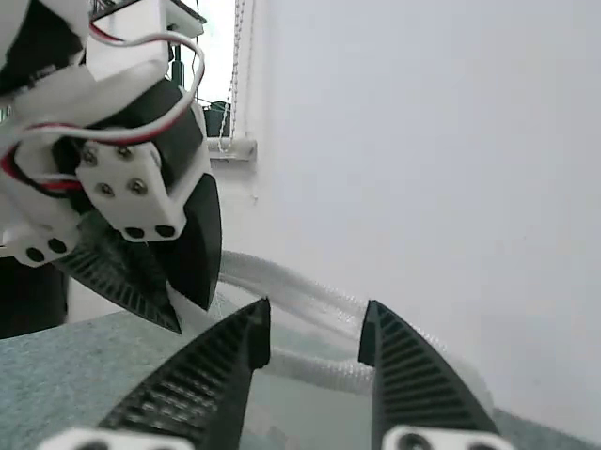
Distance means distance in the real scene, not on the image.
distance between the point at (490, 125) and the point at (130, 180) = 38.7 centimeters
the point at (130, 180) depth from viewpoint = 11.4 centimeters
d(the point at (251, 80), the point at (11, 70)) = 55.2 centimeters
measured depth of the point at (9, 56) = 10.7 centimeters
